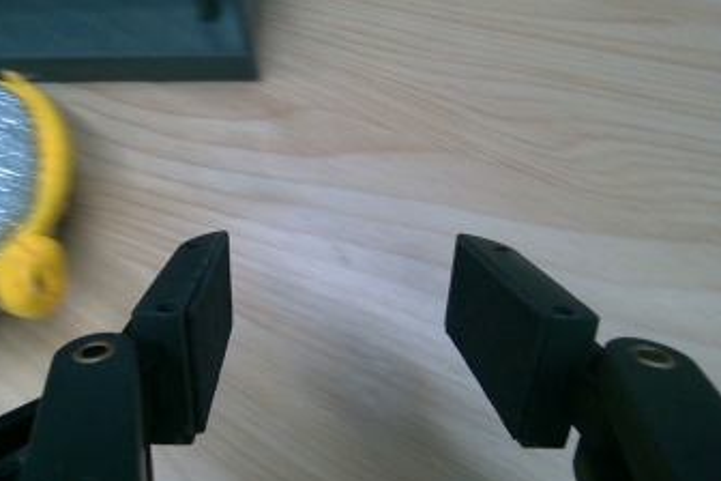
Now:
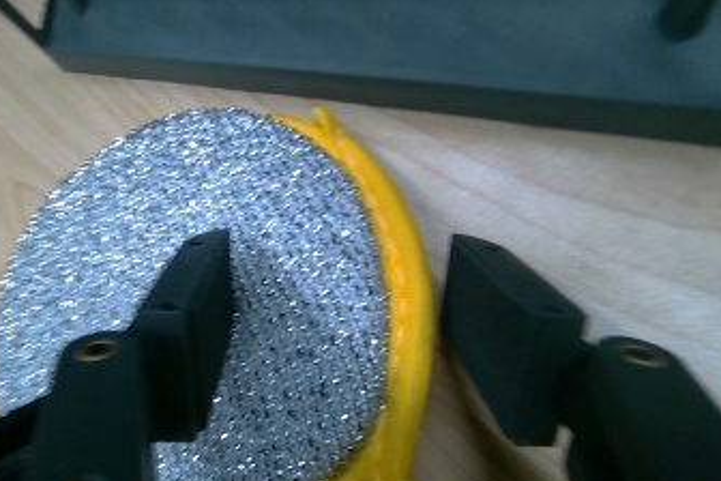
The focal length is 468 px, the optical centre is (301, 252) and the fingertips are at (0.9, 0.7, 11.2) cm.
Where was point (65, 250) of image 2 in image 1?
out of view
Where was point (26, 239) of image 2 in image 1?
out of view
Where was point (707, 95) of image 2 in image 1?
[228, 49]
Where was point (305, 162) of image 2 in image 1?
out of view
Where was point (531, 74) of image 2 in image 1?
[143, 46]
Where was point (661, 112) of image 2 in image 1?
[211, 61]
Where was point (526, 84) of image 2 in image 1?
[142, 52]
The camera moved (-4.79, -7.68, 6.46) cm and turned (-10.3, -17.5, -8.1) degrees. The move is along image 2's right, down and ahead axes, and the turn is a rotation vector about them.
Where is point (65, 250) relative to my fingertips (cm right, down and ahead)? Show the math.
Same point in image 1: out of view, so can't triangulate
Depth by eye ~ 13.5 cm
Right of the camera = (x - centre x) * depth / focal length = (65 - 301) * 13.5 / 468 = -6.8 cm
Down from the camera = (y - centre y) * depth / focal length = (250 - 252) * 13.5 / 468 = -0.1 cm
Offset = (right, down, depth) - fingertips = (-6.8, -0.1, 13.5) - (0.9, 0.7, 11.2) = (-7.7, -0.8, 2.3) cm
Between the fingers? no
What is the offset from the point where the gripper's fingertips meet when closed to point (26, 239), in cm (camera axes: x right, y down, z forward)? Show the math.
Same point in image 1: out of view, so can't triangulate
Depth by eye ~ 14.0 cm
Right of the camera = (x - centre x) * depth / focal length = (26 - 301) * 14.0 / 468 = -8.2 cm
Down from the camera = (y - centre y) * depth / focal length = (239 - 252) * 14.0 / 468 = -0.4 cm
Offset = (right, down, depth) - fingertips = (-8.2, -0.4, 14.0) - (0.9, 0.7, 11.2) = (-9.1, -1.1, 2.8) cm
Between the fingers? no
